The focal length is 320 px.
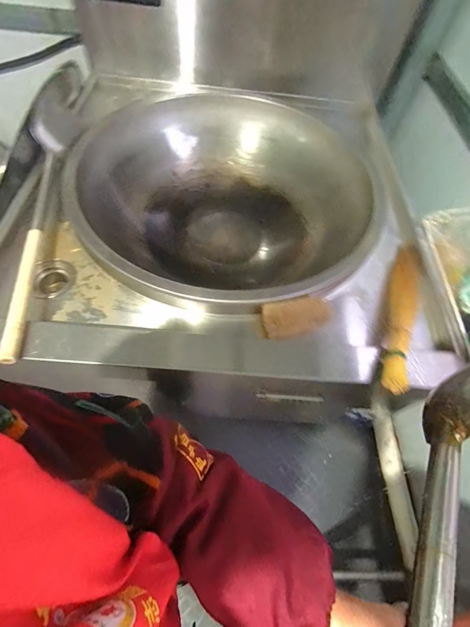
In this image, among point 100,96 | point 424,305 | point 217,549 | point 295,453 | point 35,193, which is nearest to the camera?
point 217,549

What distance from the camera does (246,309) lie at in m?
0.695

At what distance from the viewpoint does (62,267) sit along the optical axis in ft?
2.488

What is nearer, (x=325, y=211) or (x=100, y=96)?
(x=325, y=211)

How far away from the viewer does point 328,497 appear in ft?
3.950

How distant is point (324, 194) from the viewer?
101.5cm

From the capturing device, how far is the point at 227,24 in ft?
3.361

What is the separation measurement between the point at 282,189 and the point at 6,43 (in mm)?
1130

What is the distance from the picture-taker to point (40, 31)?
1110 millimetres

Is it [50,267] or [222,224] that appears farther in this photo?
[222,224]

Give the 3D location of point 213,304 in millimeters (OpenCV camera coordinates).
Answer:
(-48, -20, 704)

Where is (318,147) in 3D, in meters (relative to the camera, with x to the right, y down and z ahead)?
(0.276, -0.551, 1.048)

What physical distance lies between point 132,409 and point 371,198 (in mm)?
872

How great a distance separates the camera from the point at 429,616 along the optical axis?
282 millimetres

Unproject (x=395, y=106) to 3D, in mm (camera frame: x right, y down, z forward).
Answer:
(655, -844, 1286)

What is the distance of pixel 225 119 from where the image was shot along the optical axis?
1.089 meters

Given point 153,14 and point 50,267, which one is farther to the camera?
point 153,14

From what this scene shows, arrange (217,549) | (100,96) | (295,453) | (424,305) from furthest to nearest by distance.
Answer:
(295,453)
(100,96)
(424,305)
(217,549)

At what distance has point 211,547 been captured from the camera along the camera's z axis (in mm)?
269

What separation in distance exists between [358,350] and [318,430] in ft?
2.411

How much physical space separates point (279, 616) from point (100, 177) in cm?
101.7

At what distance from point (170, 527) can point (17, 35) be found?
63.46 inches

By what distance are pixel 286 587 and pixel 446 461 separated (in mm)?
233
